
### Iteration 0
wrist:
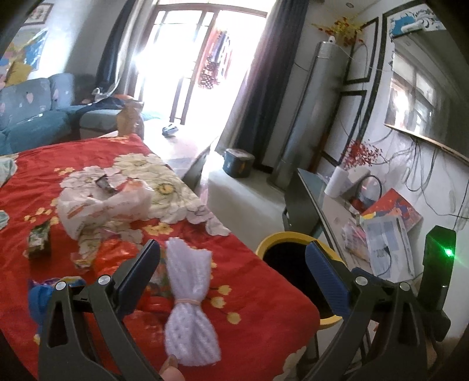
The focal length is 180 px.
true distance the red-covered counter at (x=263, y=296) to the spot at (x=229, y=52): 3.05 meters

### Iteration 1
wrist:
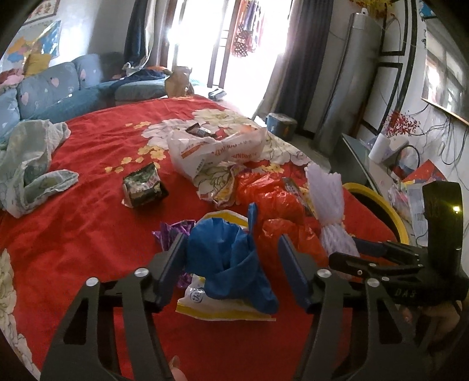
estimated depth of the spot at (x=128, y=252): 0.15 meters

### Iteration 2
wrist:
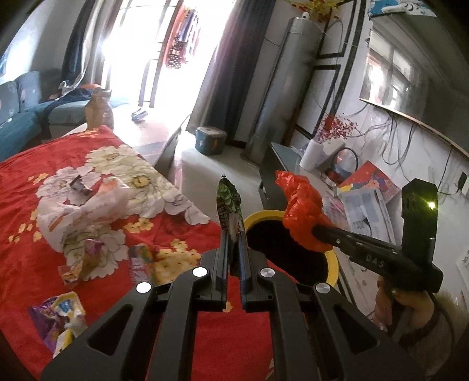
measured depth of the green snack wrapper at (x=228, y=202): 0.13 meters

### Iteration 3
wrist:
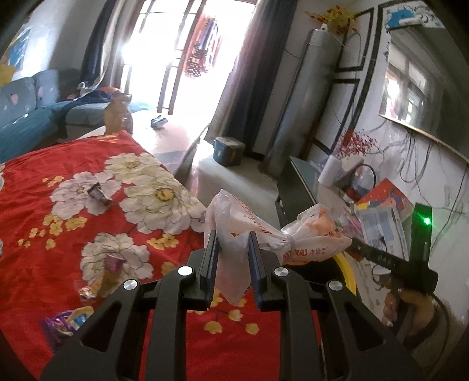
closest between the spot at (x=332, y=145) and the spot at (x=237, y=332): the spot at (x=237, y=332)
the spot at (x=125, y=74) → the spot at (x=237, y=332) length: 2.96 meters
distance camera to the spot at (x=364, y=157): 0.97 meters
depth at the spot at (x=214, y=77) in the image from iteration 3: 2.37 meters

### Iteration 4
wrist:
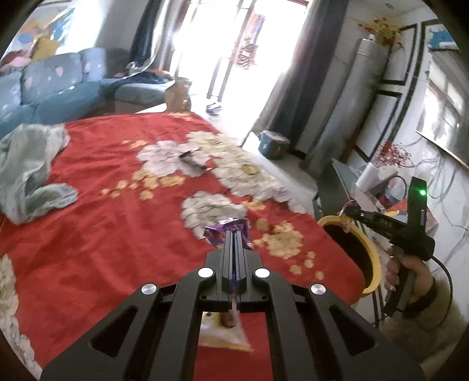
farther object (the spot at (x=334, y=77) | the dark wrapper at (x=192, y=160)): the spot at (x=334, y=77)
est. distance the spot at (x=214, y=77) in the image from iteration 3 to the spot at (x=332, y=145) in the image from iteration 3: 2.03 meters
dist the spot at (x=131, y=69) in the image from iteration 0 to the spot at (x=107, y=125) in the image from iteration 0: 1.34 meters
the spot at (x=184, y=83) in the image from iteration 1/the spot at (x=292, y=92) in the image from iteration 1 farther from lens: the spot at (x=292, y=92) in the image from iteration 1
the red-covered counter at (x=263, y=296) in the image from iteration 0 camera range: 0.21 meters
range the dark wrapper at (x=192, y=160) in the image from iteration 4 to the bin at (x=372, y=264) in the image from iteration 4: 0.60 meters
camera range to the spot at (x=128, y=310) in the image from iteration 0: 0.06 meters
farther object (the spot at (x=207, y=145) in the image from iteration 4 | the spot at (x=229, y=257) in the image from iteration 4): the spot at (x=207, y=145) in the image from iteration 4
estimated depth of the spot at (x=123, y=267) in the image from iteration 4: 0.17 meters
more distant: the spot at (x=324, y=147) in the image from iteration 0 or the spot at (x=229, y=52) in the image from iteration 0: the spot at (x=229, y=52) in the image from iteration 0
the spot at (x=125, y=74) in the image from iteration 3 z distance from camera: 1.83 meters
